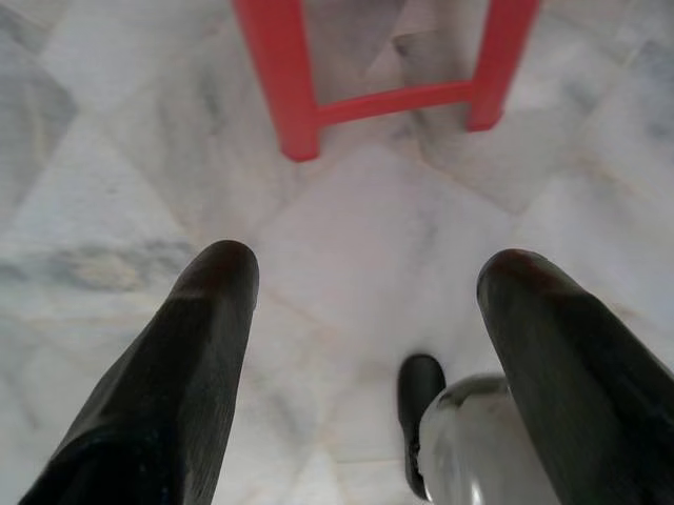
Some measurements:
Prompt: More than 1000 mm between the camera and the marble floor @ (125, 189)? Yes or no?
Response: No.

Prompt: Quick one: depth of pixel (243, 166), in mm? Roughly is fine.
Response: Approx. 679 mm.

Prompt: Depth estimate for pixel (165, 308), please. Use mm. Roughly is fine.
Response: Approx. 72 mm.

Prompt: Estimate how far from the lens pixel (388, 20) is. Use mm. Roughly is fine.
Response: Approx. 676 mm.

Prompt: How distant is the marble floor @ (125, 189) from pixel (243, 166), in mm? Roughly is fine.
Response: Approx. 204 mm.

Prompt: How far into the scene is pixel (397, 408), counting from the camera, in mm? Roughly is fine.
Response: Approx. 620 mm.

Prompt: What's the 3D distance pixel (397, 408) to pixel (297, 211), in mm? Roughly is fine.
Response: Approx. 330 mm.

